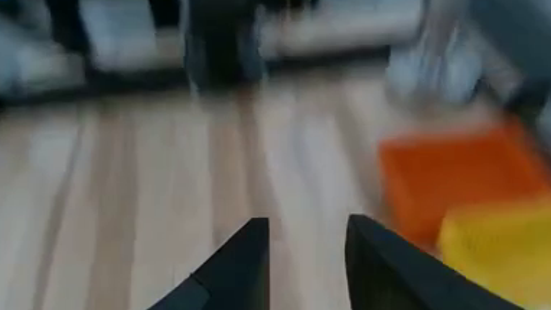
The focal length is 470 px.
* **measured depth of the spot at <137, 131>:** 0.686 metres
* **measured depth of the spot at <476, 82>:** 0.703 metres
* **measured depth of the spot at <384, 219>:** 0.543 metres
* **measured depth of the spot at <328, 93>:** 0.734 metres
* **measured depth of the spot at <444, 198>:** 0.529 metres
